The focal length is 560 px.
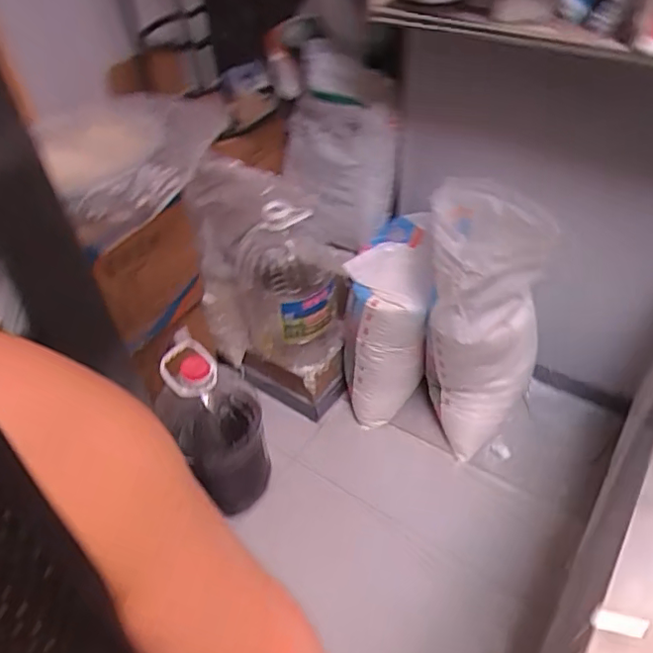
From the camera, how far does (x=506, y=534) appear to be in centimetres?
155.4

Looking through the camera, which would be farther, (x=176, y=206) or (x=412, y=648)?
(x=412, y=648)

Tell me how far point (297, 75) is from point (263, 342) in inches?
31.62

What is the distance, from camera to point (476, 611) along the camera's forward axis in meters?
1.45

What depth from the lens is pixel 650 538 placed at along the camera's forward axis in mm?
688

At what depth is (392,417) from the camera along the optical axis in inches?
69.63

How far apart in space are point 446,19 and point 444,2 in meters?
0.04

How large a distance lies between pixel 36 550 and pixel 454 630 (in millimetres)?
1489

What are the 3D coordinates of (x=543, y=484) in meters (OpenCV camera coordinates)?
(0.633, 0.460, 1.626)

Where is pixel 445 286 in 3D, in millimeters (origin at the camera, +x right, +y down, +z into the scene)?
(283, -95, 1326)

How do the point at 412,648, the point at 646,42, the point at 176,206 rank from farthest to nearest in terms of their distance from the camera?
the point at 412,648, the point at 176,206, the point at 646,42

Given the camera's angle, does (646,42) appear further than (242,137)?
No

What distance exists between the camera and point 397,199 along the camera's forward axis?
1730mm

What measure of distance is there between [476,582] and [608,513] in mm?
394

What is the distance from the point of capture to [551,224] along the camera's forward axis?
4.771 feet

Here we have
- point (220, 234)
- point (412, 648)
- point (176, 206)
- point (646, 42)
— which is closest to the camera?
point (646, 42)

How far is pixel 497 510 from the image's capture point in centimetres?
160.7

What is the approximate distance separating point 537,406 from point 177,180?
49.77 inches

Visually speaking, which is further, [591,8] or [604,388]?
[604,388]

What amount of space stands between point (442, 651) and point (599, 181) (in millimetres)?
1239

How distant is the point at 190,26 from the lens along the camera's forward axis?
178.6 cm

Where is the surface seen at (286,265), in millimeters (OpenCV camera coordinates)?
(-111, -169, 1544)

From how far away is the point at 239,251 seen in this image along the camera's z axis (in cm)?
161.4
